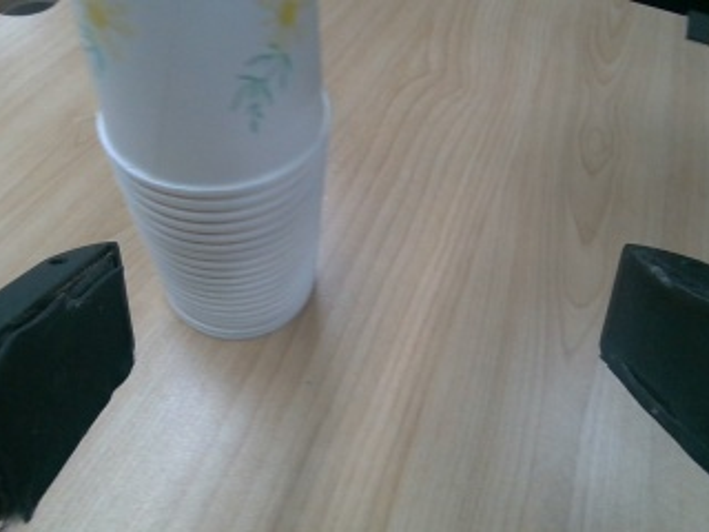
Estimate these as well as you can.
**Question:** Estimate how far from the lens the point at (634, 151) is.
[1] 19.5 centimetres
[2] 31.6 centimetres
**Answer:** [2] 31.6 centimetres

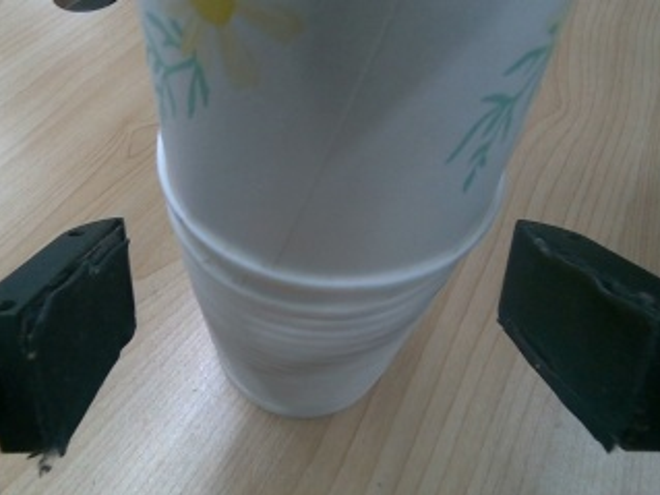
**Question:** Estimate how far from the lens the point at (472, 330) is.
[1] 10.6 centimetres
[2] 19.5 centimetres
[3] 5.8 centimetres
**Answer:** [2] 19.5 centimetres

